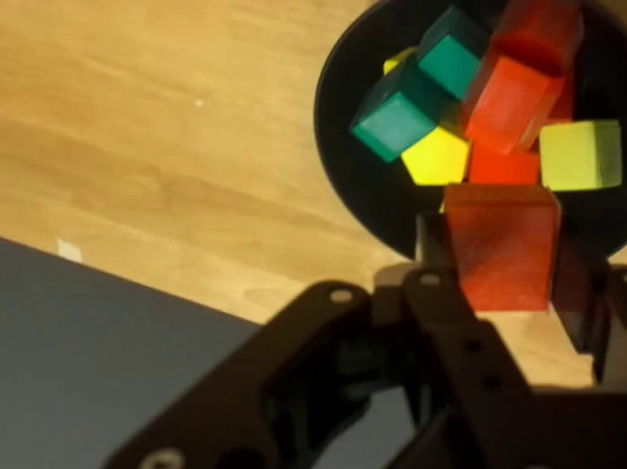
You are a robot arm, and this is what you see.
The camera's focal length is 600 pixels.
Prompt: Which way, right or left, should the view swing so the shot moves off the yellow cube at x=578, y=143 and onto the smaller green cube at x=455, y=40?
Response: left

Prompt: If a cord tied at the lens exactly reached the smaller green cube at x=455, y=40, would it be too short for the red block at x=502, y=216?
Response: no

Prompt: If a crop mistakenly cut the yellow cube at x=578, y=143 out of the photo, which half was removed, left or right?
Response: right

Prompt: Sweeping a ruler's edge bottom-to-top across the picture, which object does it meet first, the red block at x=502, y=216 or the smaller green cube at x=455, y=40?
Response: the red block

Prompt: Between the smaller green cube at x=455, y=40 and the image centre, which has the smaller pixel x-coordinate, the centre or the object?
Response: the centre

